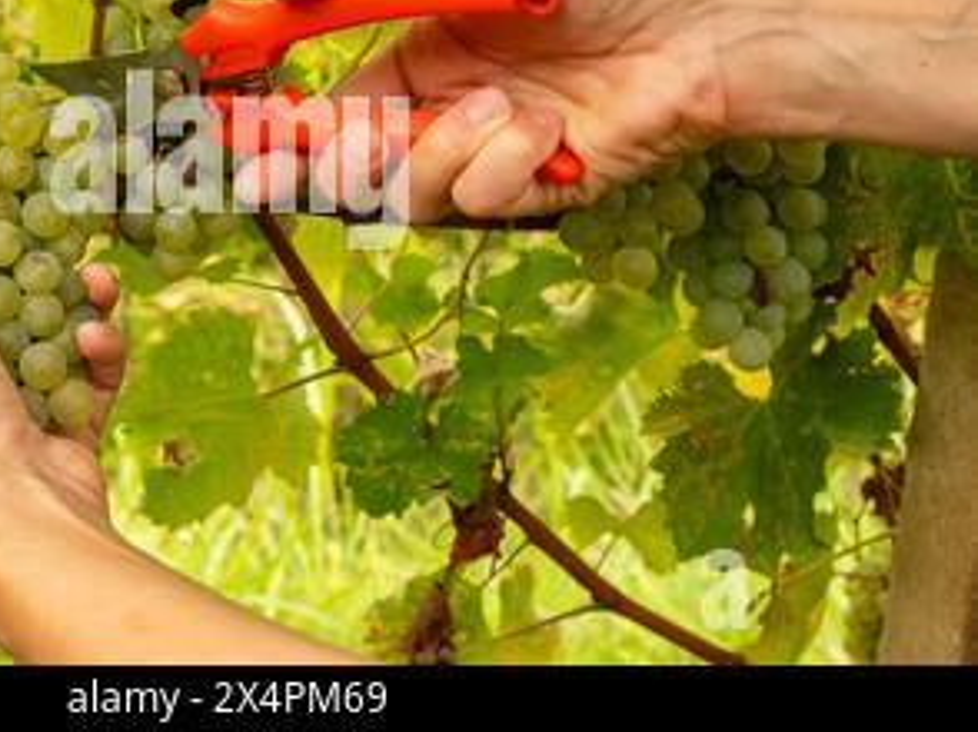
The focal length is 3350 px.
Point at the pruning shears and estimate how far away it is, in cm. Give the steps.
Position in the image: (284, 24)
Edges: (38, 71), (557, 4)
Apparent size = √((557 - 38)² + (71 - 4)²) = 523 px
True size ≈ 18.8 cm
Depth = focal length · true size / apparent size = 3350 · 18.8 / 523 = 120.4 cm
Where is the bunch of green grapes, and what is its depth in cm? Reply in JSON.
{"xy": [31, 214], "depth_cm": 118.9}
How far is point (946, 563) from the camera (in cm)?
137.8
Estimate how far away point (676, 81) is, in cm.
121.1
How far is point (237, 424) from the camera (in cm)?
155.1
